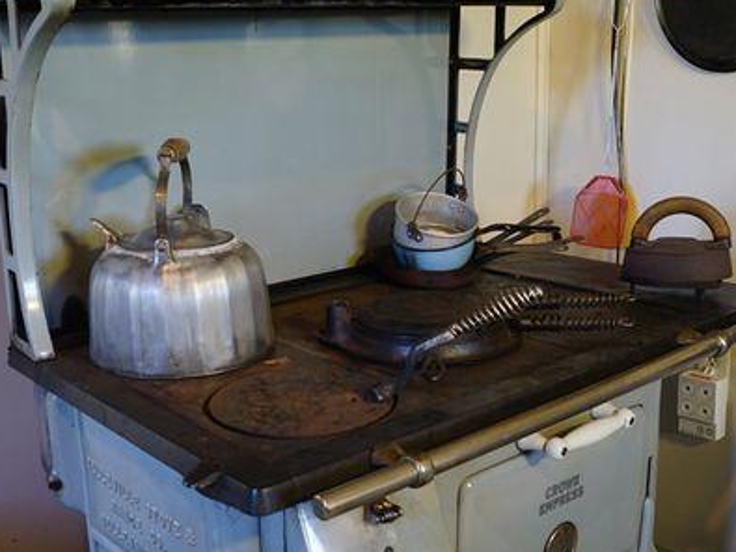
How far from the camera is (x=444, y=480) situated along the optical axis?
1088 mm

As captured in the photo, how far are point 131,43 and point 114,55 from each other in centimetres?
3

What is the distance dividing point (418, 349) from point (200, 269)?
26 cm

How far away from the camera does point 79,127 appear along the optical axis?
4.11 ft

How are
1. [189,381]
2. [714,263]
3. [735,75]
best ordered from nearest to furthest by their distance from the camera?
[189,381] < [714,263] < [735,75]

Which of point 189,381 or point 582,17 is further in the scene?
point 582,17

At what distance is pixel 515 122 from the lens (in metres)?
1.98

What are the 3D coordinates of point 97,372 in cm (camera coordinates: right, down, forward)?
(-32, 11, 115)

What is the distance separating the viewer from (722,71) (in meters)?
1.69

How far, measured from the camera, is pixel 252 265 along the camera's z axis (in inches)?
46.2

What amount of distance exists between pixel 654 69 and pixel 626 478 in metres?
0.82

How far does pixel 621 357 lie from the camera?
3.94ft

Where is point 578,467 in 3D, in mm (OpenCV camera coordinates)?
(265, 241, 1239)

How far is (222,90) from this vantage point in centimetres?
138

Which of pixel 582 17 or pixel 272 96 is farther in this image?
pixel 582 17

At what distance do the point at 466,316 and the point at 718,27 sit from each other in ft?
2.69

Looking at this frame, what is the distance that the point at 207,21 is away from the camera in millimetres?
1345

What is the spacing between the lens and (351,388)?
3.63 feet

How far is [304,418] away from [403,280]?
20.0 inches

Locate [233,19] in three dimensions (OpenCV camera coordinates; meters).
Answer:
(-0.19, -0.36, 1.37)

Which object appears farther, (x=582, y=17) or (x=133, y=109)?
(x=582, y=17)

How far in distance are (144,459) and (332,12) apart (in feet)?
2.46

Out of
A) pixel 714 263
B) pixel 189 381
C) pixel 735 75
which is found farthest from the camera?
pixel 735 75
